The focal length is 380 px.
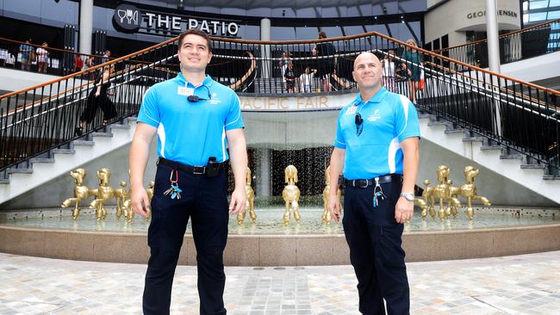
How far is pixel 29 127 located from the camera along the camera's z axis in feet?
23.2

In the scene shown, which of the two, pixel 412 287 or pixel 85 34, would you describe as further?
pixel 85 34

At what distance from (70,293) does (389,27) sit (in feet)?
65.6

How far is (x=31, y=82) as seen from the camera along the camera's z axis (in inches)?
476

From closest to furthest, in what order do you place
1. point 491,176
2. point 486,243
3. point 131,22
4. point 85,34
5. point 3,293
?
1. point 3,293
2. point 486,243
3. point 491,176
4. point 85,34
5. point 131,22

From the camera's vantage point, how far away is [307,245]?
4215mm

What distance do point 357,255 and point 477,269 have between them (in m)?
2.31

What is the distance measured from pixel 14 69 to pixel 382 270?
1342 cm

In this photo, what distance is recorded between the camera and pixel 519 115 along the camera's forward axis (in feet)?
24.9

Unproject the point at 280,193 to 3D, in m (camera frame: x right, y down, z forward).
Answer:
(0.02, 1.55, 16.47)

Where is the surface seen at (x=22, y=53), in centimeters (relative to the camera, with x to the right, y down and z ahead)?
(-870, -351, 1285)

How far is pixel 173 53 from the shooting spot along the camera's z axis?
9398 mm

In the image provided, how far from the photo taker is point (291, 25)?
20422mm

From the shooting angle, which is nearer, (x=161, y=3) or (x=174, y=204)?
(x=174, y=204)

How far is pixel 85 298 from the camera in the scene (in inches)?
125

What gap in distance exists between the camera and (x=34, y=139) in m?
7.19

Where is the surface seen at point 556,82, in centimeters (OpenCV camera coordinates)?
(891, -242, 1222)

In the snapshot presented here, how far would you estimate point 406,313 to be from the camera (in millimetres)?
2119

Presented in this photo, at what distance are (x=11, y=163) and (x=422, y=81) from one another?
8.26 metres

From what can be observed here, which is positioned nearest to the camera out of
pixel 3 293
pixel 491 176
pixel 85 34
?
pixel 3 293

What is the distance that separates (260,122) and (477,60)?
9.94 meters

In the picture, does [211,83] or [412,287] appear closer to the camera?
[211,83]

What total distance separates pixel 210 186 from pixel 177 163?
219 millimetres
